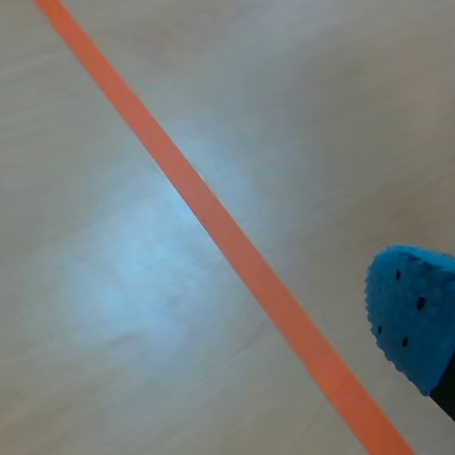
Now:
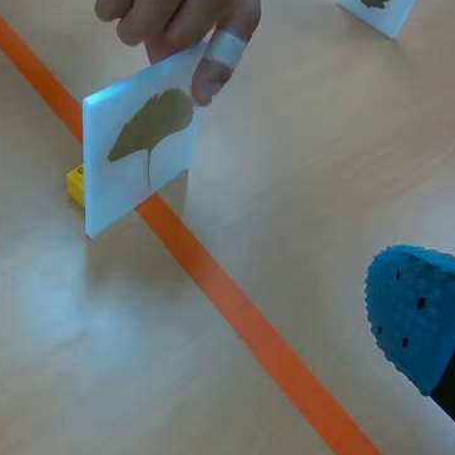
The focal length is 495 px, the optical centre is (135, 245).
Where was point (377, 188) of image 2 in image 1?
[448, 205]
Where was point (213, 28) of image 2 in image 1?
moved
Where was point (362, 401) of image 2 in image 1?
[420, 427]
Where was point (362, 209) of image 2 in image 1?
[431, 226]
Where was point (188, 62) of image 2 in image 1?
moved
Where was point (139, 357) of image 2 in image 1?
[189, 361]
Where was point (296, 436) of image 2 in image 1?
out of view
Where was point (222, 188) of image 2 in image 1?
[283, 196]
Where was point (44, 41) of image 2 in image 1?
[110, 40]
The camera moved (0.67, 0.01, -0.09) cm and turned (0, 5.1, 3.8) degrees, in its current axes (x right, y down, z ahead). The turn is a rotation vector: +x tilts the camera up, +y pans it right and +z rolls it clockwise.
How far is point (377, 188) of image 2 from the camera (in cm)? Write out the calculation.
Match in image 1: (448, 205)
Lens distortion: small
With the camera's turn undone = (448, 205) rotated by (0, -5.1, -3.8) degrees = (386, 189)
Parallax in x = 386 - 377 = 9 px, too small to triangulate
Depth by eye ≈ 32.2 cm
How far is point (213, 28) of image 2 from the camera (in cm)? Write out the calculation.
Match in image 1: it moved, so can't triangulate
Depth by eye ≈ 23.9 cm
